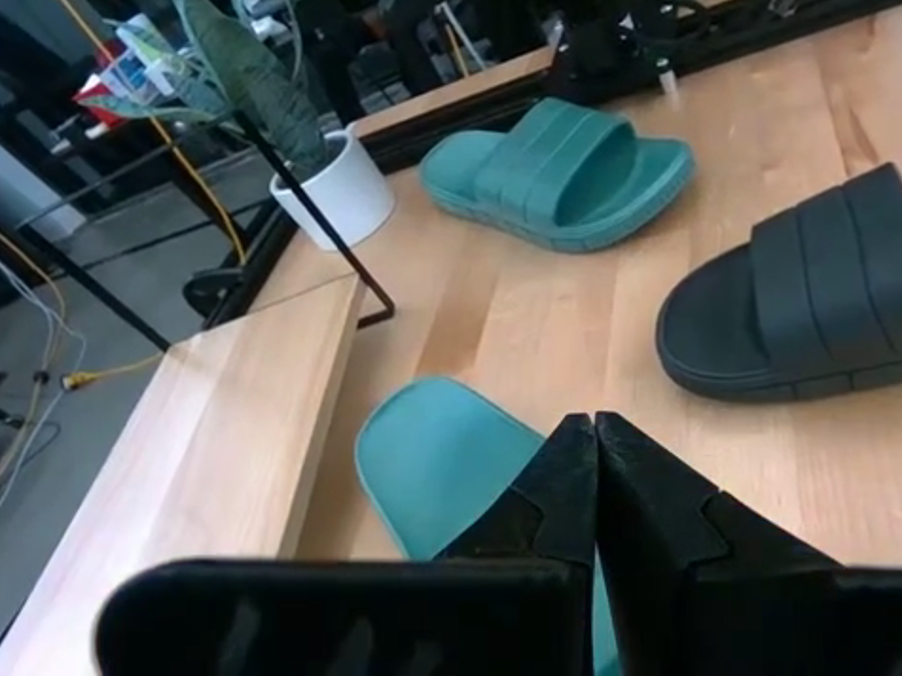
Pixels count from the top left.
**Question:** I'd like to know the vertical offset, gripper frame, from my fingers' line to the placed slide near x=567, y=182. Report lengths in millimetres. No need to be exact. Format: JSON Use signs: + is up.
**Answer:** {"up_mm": 15}

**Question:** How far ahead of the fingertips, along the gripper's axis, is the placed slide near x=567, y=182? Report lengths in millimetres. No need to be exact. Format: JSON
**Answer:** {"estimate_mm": 335}

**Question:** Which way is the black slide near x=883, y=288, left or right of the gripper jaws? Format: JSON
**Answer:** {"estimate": "right"}

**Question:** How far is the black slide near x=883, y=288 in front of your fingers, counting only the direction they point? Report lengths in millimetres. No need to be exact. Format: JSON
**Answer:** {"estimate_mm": 137}

